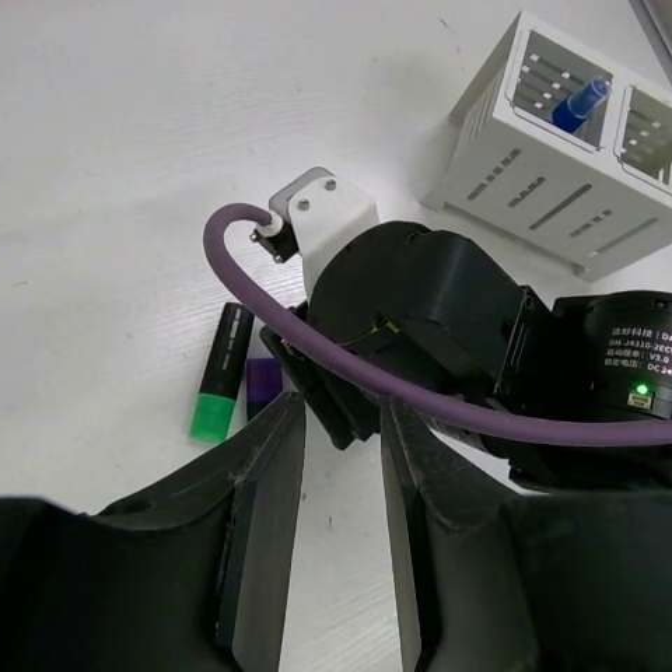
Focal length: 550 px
[request] If you want to line up with the purple-capped highlighter at pixel 263,371, is it a left or a right move?
[reply] Left.
[request] Determine the left-right offset of the white two-compartment box at pixel 602,195 from the fingertips.
[reply] 0.188 m to the right.
[request] What is the Euclidean distance from the gripper fingertips to the green-capped highlighter at pixel 220,385?
[reply] 0.259 m.
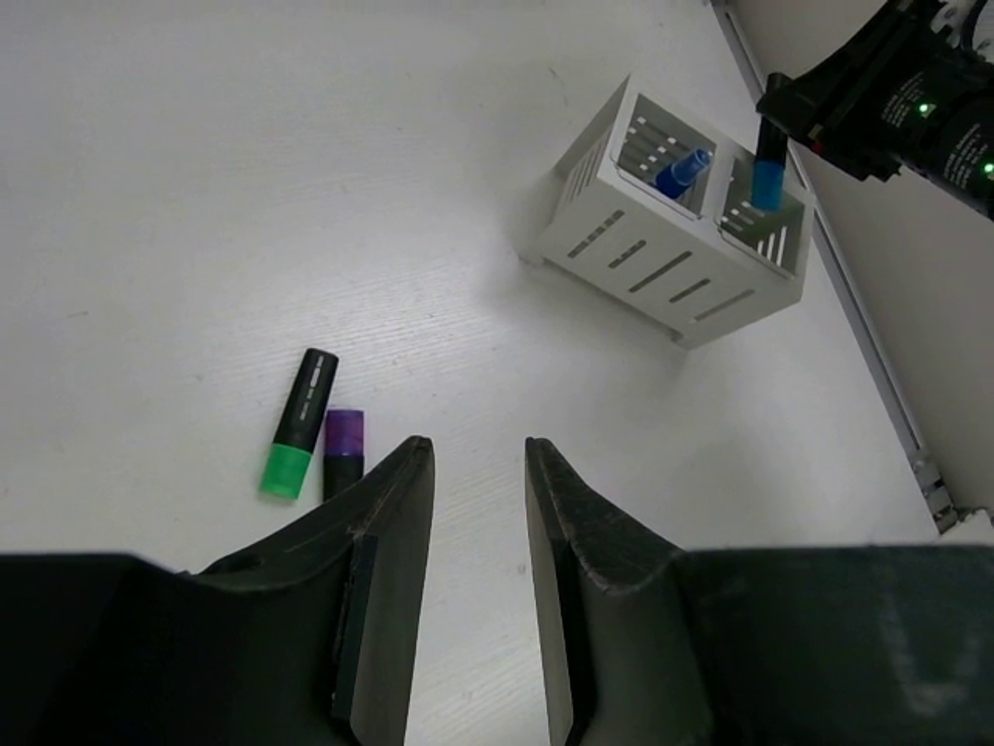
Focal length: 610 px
[request] If you want to line up with the white two-compartment box at pixel 705,263, is it a left or a right move?
[reply] Right.
[request] Determine the left-right offset of the purple-capped highlighter at pixel 344,423 from the fingertips.
[reply] 0.101 m to the left.
